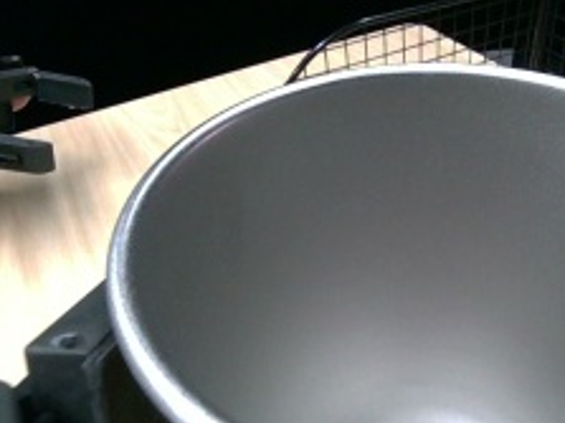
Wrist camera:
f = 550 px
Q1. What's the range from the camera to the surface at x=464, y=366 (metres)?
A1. About 0.140 m

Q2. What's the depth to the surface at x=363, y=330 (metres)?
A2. About 0.140 m

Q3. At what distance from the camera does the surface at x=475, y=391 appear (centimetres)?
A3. About 14.0 cm

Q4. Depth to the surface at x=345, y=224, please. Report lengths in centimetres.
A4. About 12.6 cm

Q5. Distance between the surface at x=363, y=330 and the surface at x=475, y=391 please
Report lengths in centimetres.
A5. About 3.5 cm

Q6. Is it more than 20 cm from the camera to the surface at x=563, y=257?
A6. No

